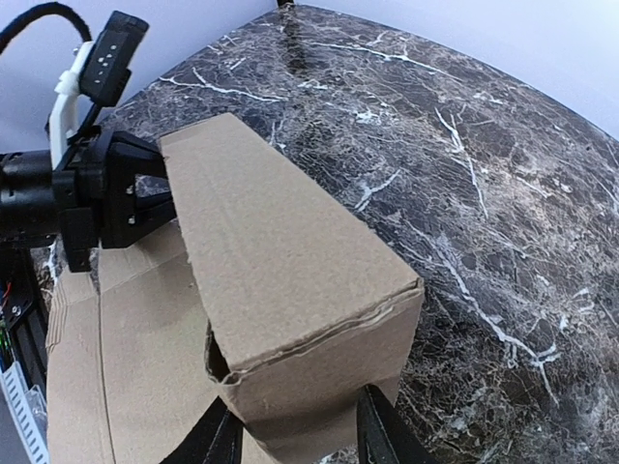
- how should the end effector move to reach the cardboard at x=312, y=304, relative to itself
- right by 0.002 m, then up by 0.040 m, then back by 0.002 m
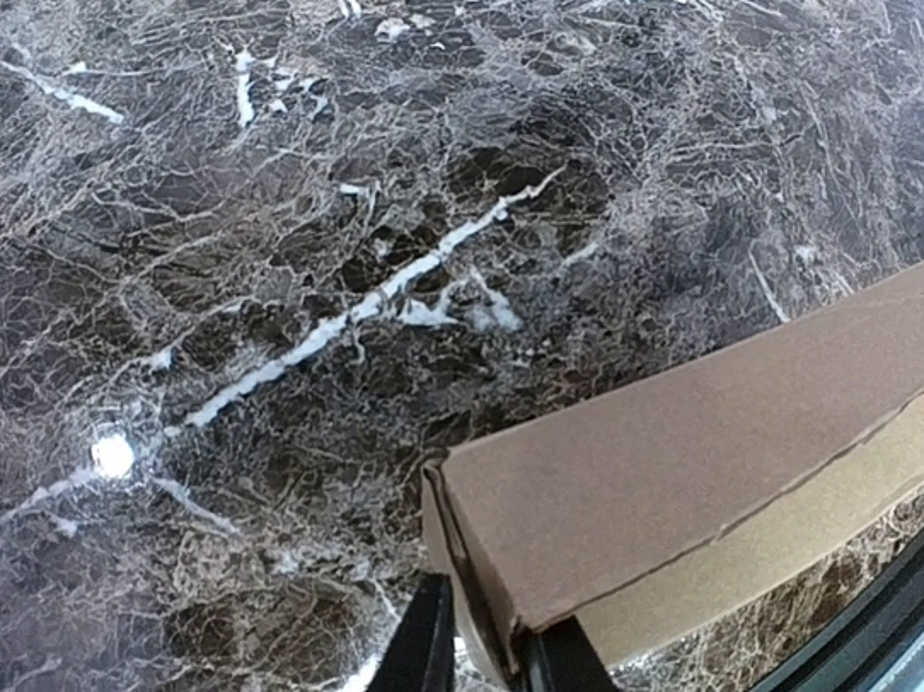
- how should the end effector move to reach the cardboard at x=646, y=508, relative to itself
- right by 0.026 m, then up by 0.018 m, then forward by 0.003 m
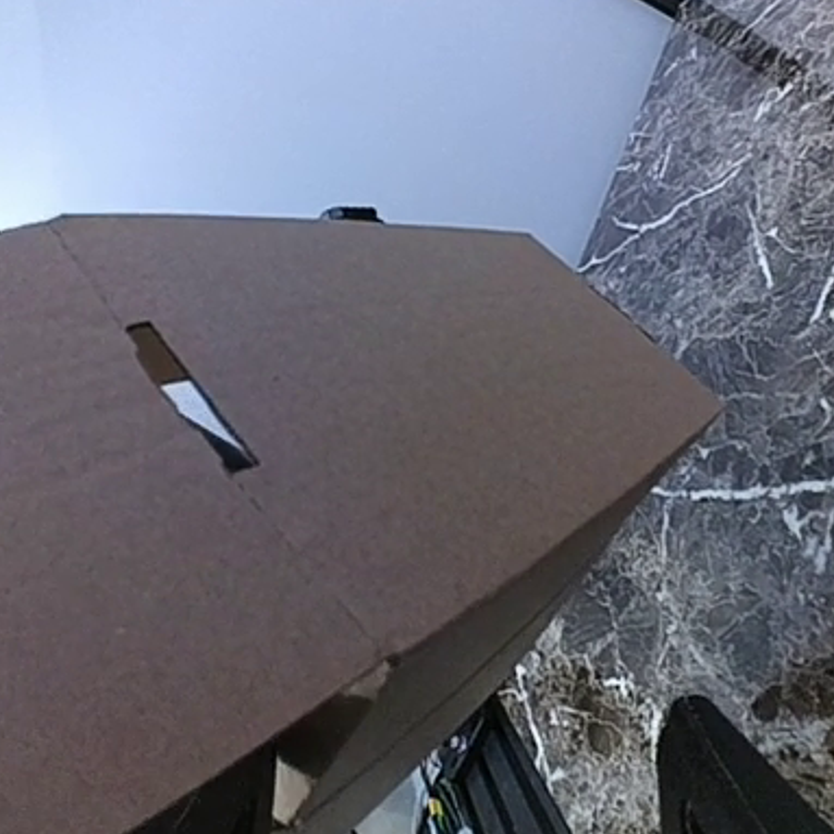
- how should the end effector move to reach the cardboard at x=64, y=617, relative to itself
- left by 0.041 m, then up by 0.036 m, then back by 0.016 m
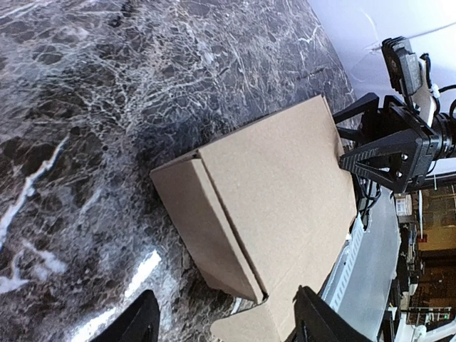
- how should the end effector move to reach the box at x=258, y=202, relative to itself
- right by 0.017 m, then up by 0.018 m, then forward by 0.051 m
